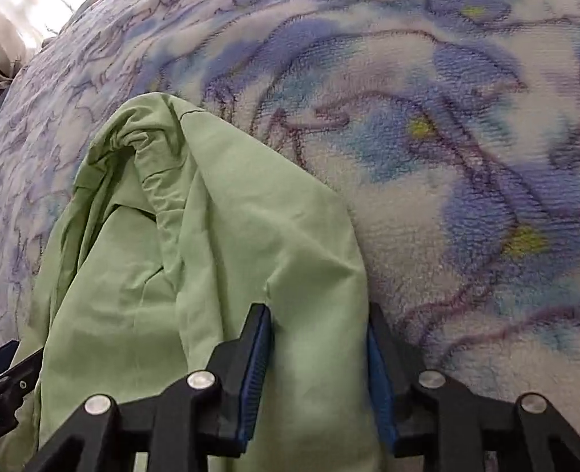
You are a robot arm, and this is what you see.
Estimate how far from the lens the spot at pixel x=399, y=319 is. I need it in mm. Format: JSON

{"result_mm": 110}

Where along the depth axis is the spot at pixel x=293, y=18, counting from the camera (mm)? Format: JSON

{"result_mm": 178}

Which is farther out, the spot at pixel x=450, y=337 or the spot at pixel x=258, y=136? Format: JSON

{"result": "spot at pixel x=258, y=136"}

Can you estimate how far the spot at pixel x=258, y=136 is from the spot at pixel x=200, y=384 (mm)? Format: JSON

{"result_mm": 119}

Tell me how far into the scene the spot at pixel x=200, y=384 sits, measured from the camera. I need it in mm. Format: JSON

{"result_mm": 77}

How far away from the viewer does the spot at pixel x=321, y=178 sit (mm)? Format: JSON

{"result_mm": 141}

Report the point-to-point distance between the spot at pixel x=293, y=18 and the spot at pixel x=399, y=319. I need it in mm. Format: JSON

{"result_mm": 174}

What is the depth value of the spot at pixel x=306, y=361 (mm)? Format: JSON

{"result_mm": 98}

